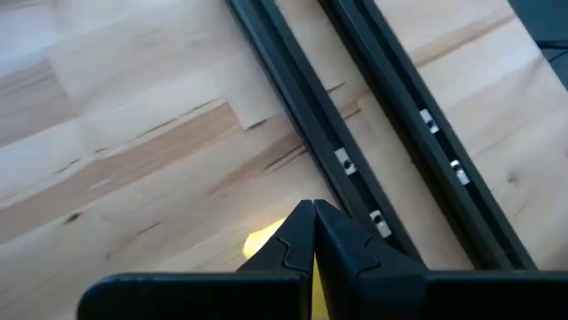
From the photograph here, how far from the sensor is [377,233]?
0.143 meters

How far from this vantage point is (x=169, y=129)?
0.504 ft

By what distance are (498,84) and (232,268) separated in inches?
8.05

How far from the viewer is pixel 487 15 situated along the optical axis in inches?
7.90

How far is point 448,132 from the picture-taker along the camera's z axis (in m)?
0.157

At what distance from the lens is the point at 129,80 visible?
0.508ft

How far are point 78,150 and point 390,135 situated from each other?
0.171 metres

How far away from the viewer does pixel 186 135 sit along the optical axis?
15.4cm

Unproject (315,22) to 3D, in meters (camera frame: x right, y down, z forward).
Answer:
(0.016, -0.086, 0.179)

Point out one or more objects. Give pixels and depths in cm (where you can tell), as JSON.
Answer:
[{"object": "yellow lemon", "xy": [264, 240]}, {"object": "dark rails", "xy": [355, 151], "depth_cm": 14.8}]

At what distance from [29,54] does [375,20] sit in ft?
0.617

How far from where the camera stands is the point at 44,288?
0.435ft

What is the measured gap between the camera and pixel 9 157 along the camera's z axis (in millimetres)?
139

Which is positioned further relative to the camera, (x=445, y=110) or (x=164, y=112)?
(x=445, y=110)

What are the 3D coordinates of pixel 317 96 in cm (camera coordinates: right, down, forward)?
(1.4, -3.3, 15.0)

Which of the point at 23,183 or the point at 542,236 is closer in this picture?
the point at 23,183

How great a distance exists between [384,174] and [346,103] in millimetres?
47
